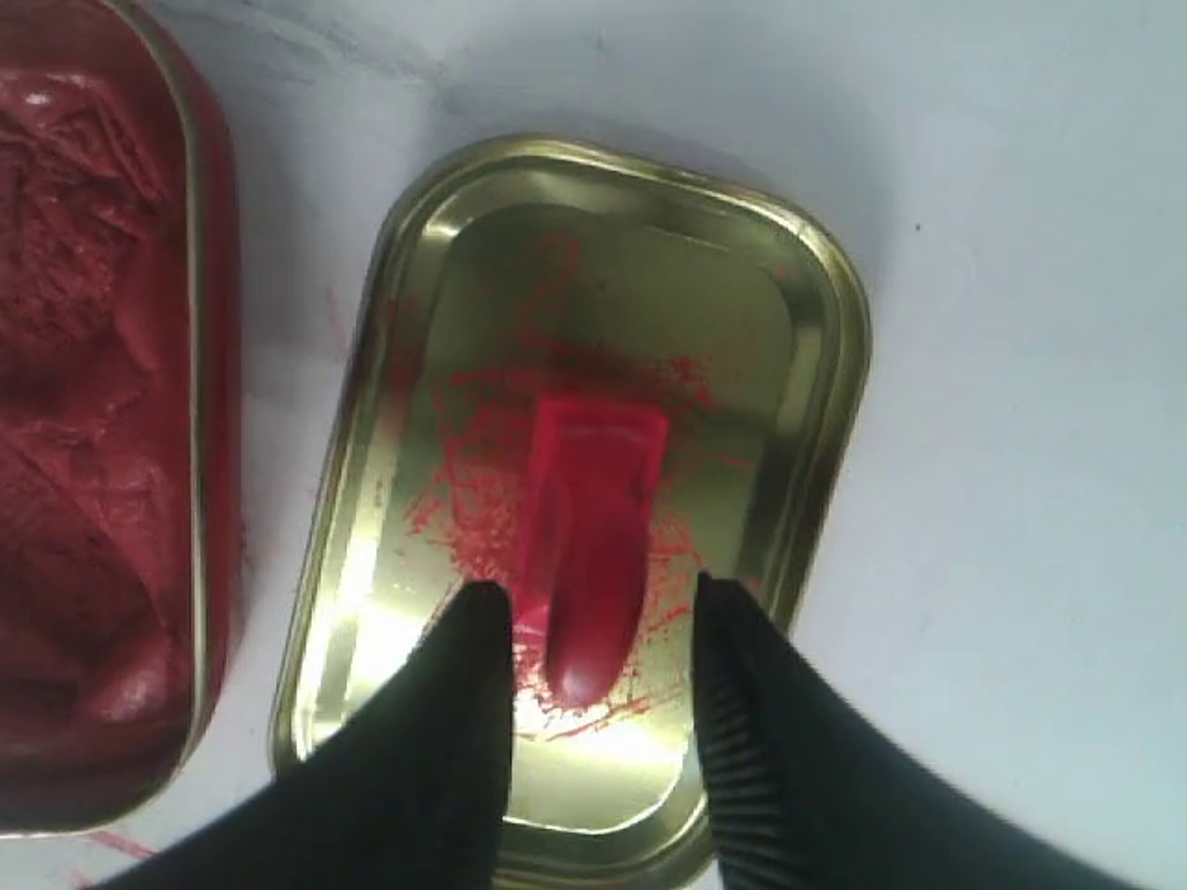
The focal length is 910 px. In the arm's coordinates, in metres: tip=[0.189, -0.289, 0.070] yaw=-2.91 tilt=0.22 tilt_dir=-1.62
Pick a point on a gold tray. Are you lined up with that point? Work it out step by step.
Gold tray: at (542, 264)
Where the gripper would land: (604, 647)
Error right in the image ≈ -0.008 m
Error up in the image ≈ 0.049 m
Image right, in the arm's axes = (cos(yaw), sin(yaw)) = (cos(-2.91), sin(-2.91)) = (-0.973, -0.230)
Image up, in the arm's axes = (-sin(yaw), cos(yaw)) = (0.230, -0.973)
Move = error right * image right + error up * image up = -0.008 * (-0.973, -0.230) + 0.049 * (0.230, -0.973) = (0.019, -0.046) m
Goal = tip + move = (0.189, -0.289) + (0.019, -0.046) = (0.208, -0.335) m
Length of the move = sqrt(0.019^2 + (-0.046)^2) = 0.050 m
Lined up (within 0.02 m)? 0.050 >= 0.02, so no
